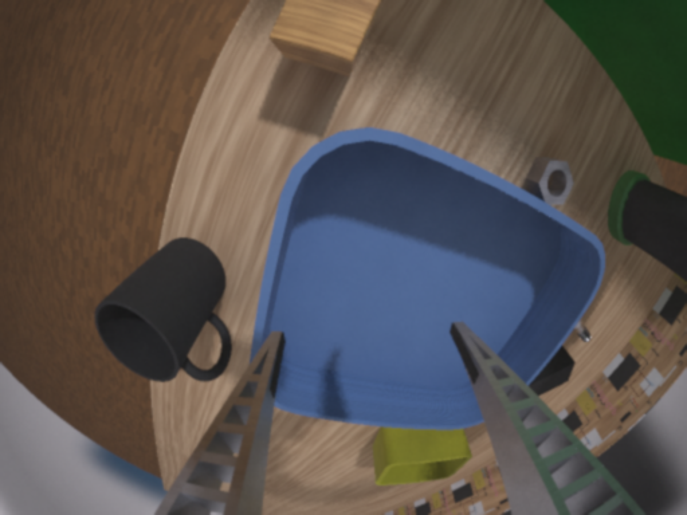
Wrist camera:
The block at (325,31) vs the bin at (409,278): is the first one farther from the camera?
(A) Yes
(B) No
(B) No
Distance, the block at (325,31) to the bin at (409,278)?
(A) 12 cm
(B) 34 cm
(C) 20 cm
(D) 7 cm
(C) 20 cm
How far is the mug at (169,309) from where the picture was taken?
(A) 16 cm
(B) 33 cm
(C) 23 cm
(A) 16 cm
Depth of the nut at (557,183) from the viewer?
(A) 20 cm
(B) 37 cm
(A) 20 cm
Estimate how far the mug at (169,309) lies from the nut at (557,183) in the physical scene.
(A) 33 cm
(B) 17 cm
(C) 62 cm
(A) 33 cm
Is the spot at (73,362) nearer the camera than the spot at (490,35) is?
(A) No
(B) Yes
(A) No
Judging by depth only, is the spot at (435,55) nearer to the viewer than the spot at (48,212)?
(A) No
(B) Yes
(B) Yes
How far away does the spot at (274,193) sit from the point where this was shot?
(A) 80 cm
(B) 21 cm
(C) 41 cm
(D) 156 cm
(B) 21 cm
